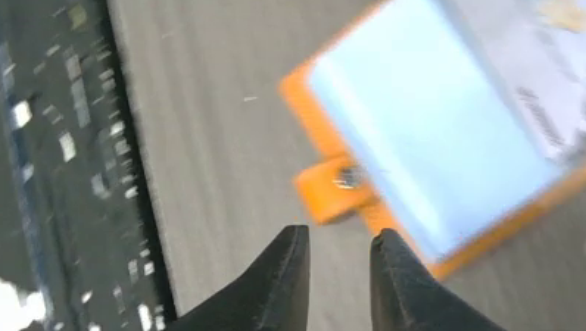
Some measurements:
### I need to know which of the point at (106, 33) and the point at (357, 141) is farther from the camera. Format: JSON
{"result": "point at (106, 33)"}

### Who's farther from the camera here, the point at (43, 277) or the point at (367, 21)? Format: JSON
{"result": "point at (43, 277)"}

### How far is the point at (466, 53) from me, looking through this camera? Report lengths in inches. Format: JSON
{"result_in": 9.3}

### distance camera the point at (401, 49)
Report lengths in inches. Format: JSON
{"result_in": 9.7}

